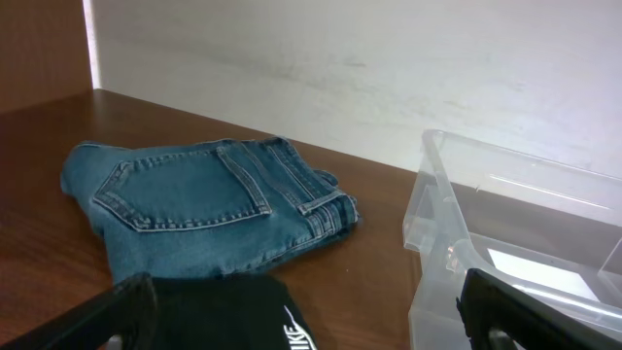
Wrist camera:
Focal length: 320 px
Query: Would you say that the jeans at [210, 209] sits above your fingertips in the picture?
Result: yes
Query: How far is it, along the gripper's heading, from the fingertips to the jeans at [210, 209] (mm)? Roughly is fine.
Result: 195 mm
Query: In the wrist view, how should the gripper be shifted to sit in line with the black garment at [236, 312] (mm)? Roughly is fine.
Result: left by 58 mm / down by 131 mm
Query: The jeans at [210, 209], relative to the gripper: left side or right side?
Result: left
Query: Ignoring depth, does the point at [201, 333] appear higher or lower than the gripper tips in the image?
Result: lower
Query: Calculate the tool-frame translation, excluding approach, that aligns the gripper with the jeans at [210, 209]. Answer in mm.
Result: left by 101 mm / down by 95 mm
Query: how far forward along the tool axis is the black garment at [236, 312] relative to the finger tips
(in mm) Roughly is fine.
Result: 102 mm
